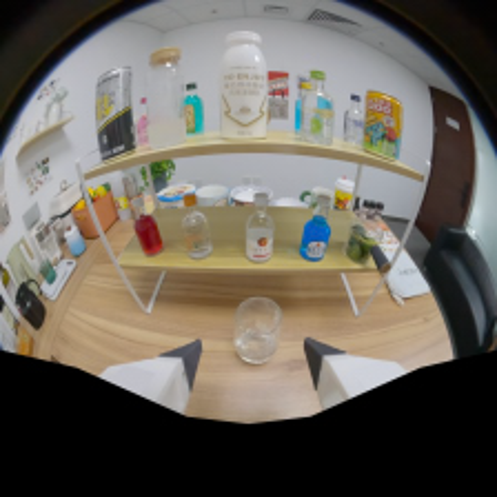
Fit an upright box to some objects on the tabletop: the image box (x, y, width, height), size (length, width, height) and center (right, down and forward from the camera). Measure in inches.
1. clear drinking glass: [233, 297, 49, 67]; [2.7, 2.5, 5.4]; [0.5, 5.5, 11.1] in

